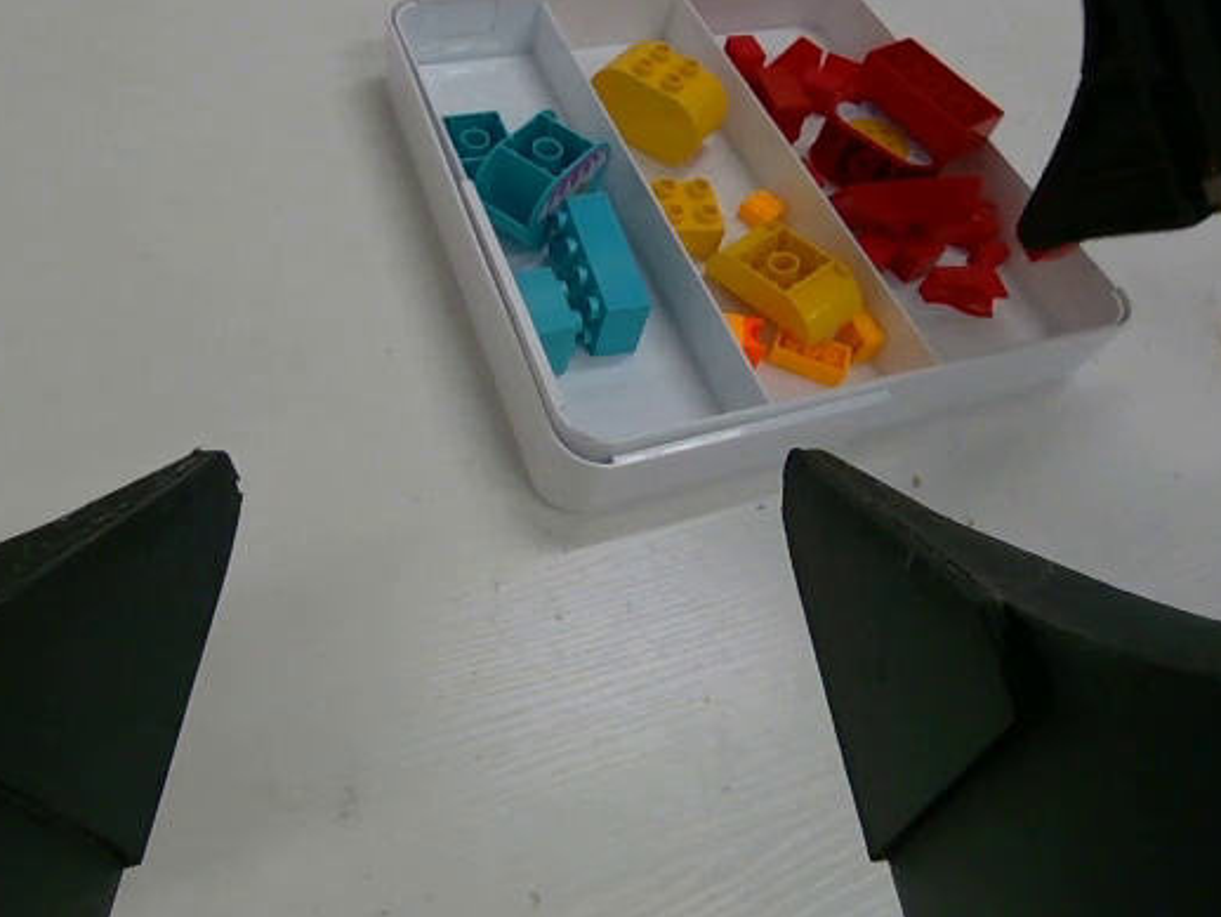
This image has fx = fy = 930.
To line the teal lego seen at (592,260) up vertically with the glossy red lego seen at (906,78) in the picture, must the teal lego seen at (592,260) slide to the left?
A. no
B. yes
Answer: A.
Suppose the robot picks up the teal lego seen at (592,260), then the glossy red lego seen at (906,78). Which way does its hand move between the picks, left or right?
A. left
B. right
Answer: B.
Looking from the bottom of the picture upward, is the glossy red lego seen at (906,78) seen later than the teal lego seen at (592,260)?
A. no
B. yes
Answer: B.
